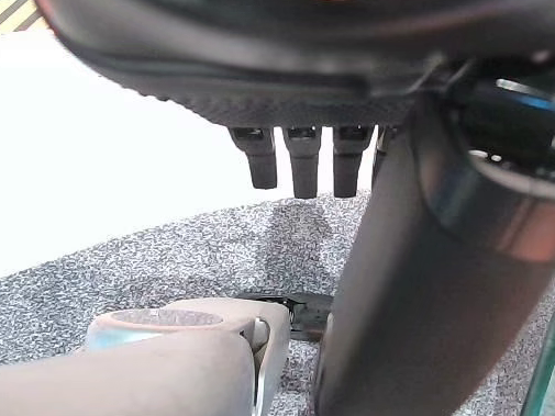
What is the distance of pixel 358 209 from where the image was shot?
517mm

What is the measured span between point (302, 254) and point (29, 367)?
0.42 m

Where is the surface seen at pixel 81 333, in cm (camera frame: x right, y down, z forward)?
(-25.0, 16.2, 46.2)

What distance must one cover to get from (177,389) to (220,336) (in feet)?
0.13

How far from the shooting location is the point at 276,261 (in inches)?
19.39

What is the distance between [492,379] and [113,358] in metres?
0.56

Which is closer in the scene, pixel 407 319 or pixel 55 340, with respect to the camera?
pixel 407 319

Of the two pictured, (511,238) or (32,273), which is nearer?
(511,238)

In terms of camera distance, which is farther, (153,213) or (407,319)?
(153,213)

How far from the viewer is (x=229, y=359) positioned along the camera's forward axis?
0.13m

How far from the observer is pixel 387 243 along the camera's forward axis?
72mm

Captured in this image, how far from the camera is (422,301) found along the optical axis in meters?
0.07

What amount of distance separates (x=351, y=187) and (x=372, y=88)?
125 millimetres

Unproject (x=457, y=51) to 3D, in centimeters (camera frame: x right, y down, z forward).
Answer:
(3.2, -2.8, 5.7)

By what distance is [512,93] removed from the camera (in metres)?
0.05

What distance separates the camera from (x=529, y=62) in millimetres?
57

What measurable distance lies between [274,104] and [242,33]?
2.3 cm

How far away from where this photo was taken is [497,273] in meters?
0.07

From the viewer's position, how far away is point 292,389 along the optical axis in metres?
0.45

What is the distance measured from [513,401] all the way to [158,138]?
66.8 cm

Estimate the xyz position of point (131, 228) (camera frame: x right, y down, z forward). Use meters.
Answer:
(-0.206, 0.030, 0.506)
